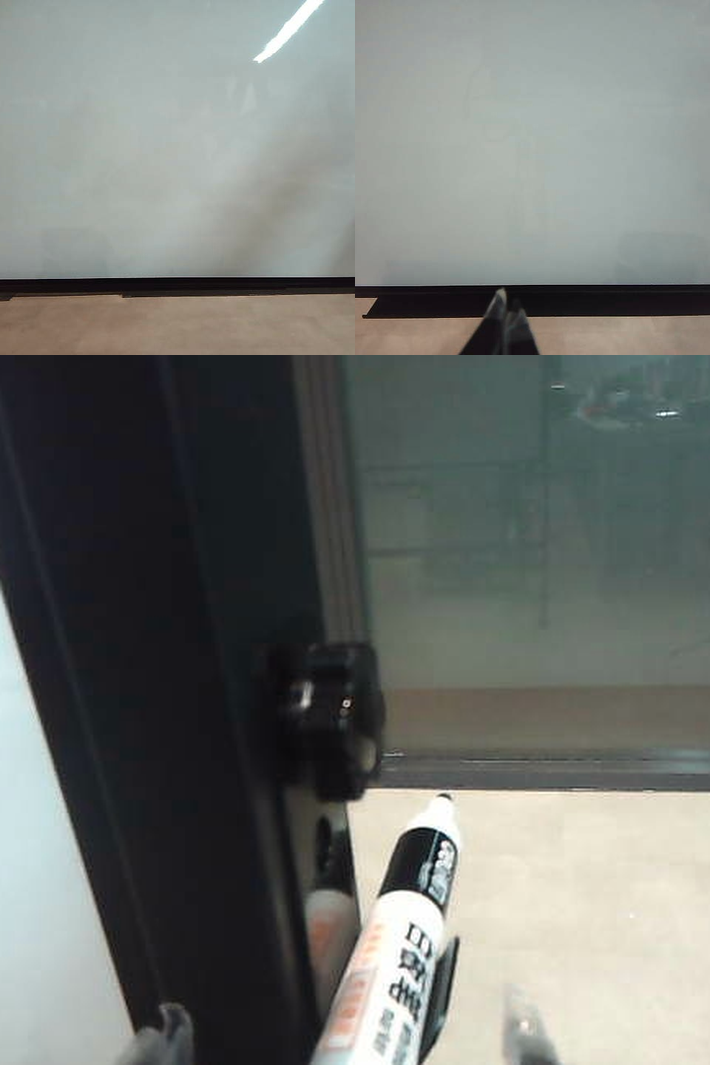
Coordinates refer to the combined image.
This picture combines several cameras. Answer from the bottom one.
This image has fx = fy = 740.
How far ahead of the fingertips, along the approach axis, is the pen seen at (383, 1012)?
1.3 cm
